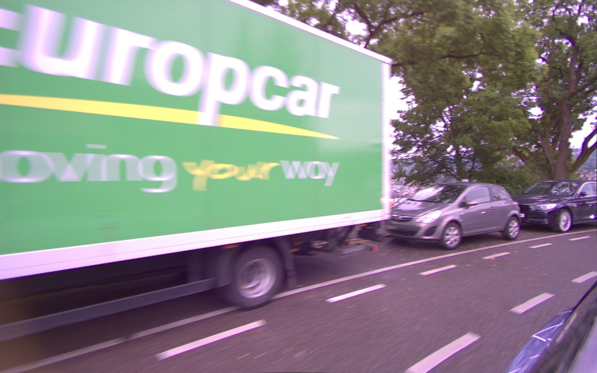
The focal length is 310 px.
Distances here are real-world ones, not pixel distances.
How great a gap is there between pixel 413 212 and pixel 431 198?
84.3 inches

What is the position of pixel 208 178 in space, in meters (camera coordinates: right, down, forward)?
(-0.85, -0.05, 3.07)

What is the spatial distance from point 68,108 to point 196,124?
1.00m

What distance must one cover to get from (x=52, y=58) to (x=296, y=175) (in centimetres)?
249

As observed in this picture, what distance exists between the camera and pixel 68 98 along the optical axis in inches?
92.5

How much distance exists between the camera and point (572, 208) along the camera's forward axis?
373 inches

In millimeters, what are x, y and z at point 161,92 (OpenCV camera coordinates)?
(-1194, -787, 2774)

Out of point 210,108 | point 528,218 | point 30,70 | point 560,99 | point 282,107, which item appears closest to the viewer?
point 30,70

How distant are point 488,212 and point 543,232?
2945 mm

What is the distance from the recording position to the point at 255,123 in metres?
3.42

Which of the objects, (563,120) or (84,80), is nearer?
(84,80)

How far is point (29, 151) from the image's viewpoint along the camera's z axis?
2213mm

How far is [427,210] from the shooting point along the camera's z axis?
22.7 feet

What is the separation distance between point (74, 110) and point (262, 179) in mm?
1799

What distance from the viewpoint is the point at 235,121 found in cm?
326

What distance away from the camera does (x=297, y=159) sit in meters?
3.78

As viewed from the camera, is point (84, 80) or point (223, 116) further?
point (223, 116)

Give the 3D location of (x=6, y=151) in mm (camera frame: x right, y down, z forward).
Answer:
(-1984, -208, 2125)

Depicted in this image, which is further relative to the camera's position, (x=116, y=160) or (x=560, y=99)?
(x=560, y=99)

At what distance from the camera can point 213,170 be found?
311 cm

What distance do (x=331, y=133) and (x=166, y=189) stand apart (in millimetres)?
2245

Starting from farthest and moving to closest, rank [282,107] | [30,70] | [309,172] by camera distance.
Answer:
[309,172]
[282,107]
[30,70]

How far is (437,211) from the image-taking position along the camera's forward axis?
684 centimetres
